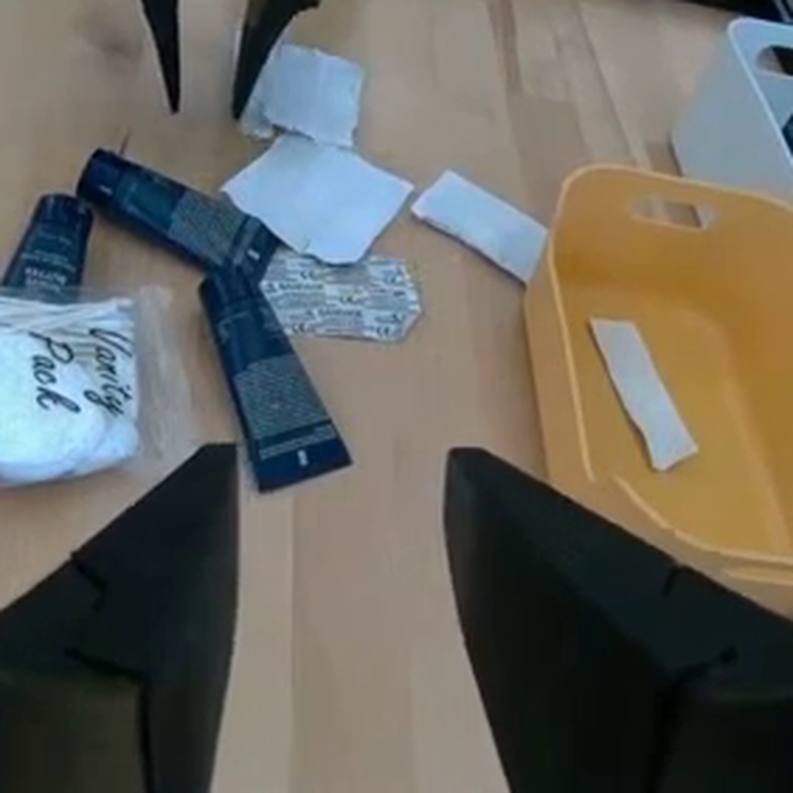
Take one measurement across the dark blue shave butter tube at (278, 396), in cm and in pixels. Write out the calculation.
True size ≈ 10.1 cm
Endpoints: (236, 271), (306, 480)
Apparent size = √((306 − 236)² + (480 − 271)²) = 220 px
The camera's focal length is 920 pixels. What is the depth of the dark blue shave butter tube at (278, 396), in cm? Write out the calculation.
Depth = focal length × true size / apparent size = 920 × 10.1 / 220 = 42.2 cm
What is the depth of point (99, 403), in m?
0.373
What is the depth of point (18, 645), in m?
0.061
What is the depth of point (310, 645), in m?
0.355
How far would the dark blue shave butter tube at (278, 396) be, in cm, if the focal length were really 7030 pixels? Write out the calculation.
Depth = focal length × true size / apparent size = 7030 × 10.1 / 220 = 322.7 cm
